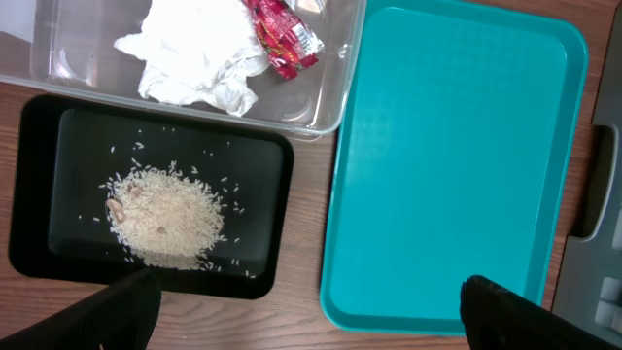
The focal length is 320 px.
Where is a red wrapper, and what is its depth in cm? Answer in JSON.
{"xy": [293, 44], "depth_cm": 34.0}
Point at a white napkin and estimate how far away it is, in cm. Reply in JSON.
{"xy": [197, 44], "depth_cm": 33.0}
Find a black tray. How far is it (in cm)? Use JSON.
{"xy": [65, 247], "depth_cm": 36.0}
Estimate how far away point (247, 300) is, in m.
0.392
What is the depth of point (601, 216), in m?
0.393
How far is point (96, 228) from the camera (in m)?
0.361
